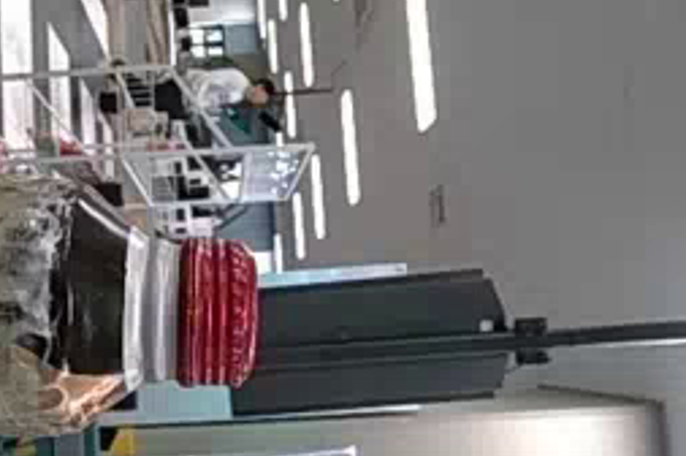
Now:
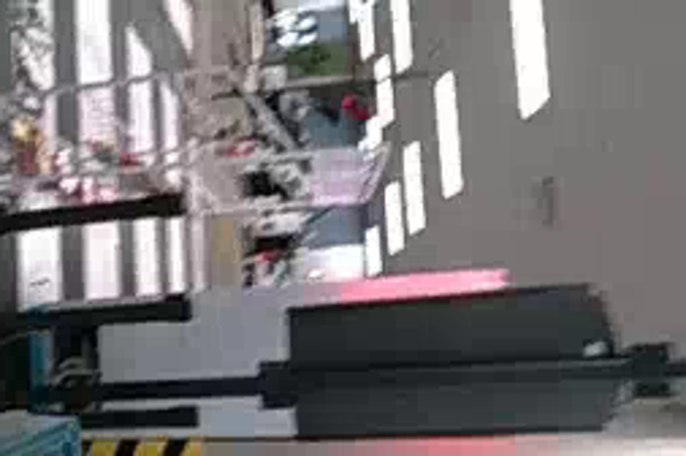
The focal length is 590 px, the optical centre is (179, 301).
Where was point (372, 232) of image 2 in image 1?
[278, 238]
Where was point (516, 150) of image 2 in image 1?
[411, 161]
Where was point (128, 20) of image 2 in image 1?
[49, 17]
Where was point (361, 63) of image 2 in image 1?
[272, 75]
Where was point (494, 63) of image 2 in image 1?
[391, 81]
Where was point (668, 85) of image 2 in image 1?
[536, 107]
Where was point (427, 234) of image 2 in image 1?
[331, 238]
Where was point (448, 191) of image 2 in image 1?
[352, 197]
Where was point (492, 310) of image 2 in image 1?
[403, 293]
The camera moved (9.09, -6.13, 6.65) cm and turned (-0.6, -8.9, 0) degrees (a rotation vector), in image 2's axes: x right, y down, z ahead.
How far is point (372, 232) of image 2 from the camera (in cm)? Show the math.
Same point in image 1: (278, 238)
Lens distortion: small
Without the rotation = (278, 238) rotated by (0.6, 8.9, 0) degrees = (376, 229)
Parallax in x = 376 − 372 = 4 px, too small to triangulate
Estimated depth ≈ 738.8 cm
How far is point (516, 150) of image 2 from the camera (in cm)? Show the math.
Same point in image 1: (411, 161)
Lens distortion: small
Without the rotation = (411, 161) rotated by (0.6, 8.9, 0) degrees = (525, 143)
Parallax in x = 525 − 516 = 9 px, too small to triangulate
Estimated depth ≈ 397.0 cm
